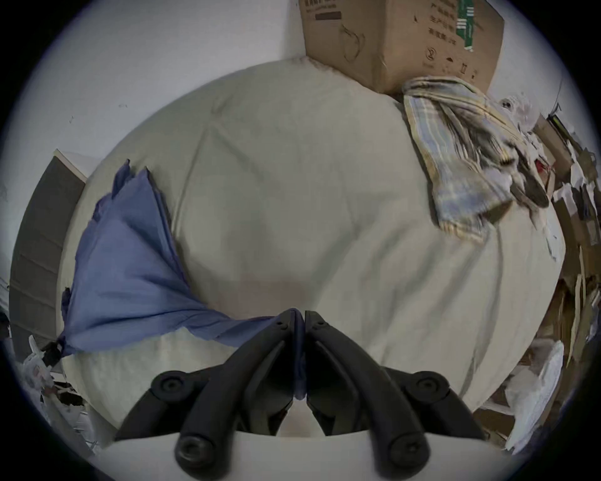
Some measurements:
I want to know how far the spot at pixel 380,95 is from the camera. Measure in m. A rough figure will do. Digits only.
0.29

Using depth, how far is the spot at pixel 380,95 from the spot at pixel 344,106 (m)? A rough figure will do. Digits only.
0.13

Which is the more distant of the spot at pixel 236,166 and the spot at pixel 191,302?
spot at pixel 236,166

Please verify whether the lens is less than 0.5 m from the spot at pixel 344,106.
yes

Tell me the distance from the camera to the spot at pixel 260,219. Measure in m. A rough figure will do. Digits only.
0.19

Work out how far the spot at pixel 413,333 is from the camera's viewpoint. Measure in m. A rough figure will do. Digits only.
0.13

depth of the spot at pixel 276,265
Measure in m. A rough figure will do. Digits only.
0.17

